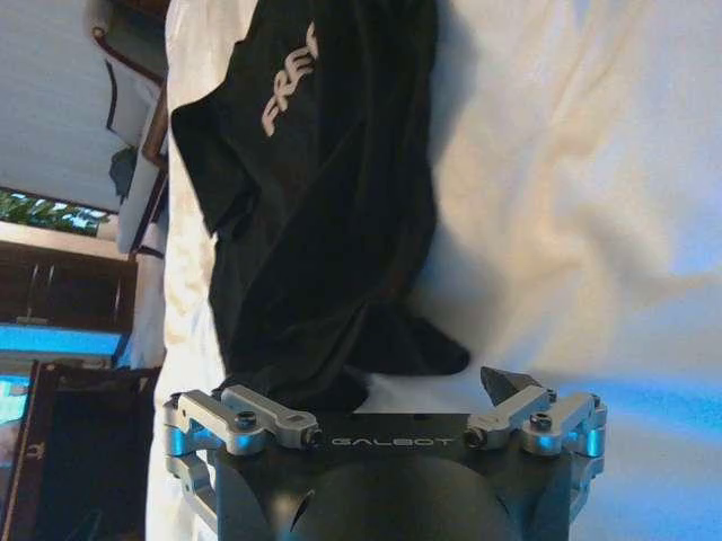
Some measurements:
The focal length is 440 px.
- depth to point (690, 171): 17.2 centimetres
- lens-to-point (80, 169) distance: 378.4 centimetres
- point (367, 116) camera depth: 31.1 centimetres
